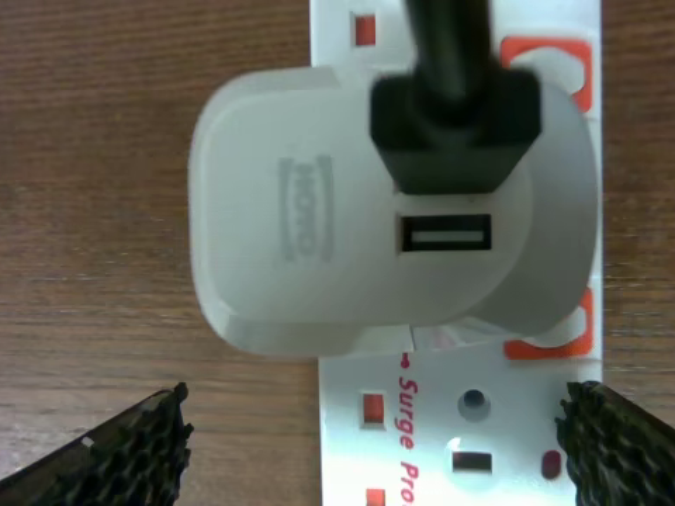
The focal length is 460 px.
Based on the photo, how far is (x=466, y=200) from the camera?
2.57 inches

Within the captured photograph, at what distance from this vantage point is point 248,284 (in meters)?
0.074

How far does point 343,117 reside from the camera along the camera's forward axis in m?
0.070

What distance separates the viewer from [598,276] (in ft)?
0.325

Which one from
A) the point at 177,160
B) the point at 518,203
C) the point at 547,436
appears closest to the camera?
the point at 518,203

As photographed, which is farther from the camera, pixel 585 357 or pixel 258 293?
pixel 585 357

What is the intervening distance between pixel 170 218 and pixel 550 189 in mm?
115

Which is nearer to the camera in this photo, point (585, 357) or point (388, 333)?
point (388, 333)

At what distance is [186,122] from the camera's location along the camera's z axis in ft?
0.465

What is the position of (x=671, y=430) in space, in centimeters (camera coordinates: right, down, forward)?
(5.6, 3.0, 7.1)

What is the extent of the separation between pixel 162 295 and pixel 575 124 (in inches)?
4.90

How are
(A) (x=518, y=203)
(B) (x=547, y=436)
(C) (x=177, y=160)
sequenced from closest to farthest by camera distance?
(A) (x=518, y=203), (B) (x=547, y=436), (C) (x=177, y=160)

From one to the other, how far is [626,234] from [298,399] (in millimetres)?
102

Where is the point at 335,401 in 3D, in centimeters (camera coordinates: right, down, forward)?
(0.0, 3.5, 10.7)

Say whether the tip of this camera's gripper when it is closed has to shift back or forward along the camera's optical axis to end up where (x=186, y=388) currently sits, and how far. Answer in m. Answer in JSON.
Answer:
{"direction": "forward", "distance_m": 0.050}

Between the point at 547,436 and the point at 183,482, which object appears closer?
the point at 547,436

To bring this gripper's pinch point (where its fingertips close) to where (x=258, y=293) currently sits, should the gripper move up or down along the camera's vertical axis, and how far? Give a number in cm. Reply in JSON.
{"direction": "up", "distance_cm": 2.8}

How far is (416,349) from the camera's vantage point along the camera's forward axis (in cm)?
7.3

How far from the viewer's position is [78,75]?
15.0 cm

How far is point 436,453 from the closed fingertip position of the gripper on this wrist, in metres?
0.020

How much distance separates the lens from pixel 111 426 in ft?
0.256

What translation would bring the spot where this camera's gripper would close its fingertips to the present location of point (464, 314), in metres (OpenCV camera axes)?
(0.012, -0.025, -0.028)

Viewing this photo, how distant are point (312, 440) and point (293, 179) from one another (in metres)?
0.093

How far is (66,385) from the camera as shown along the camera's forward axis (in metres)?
0.155

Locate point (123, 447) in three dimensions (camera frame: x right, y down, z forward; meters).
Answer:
(-0.035, 0.032, 0.077)

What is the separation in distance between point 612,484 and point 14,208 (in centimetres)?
18.4

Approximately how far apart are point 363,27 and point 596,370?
9.4 cm
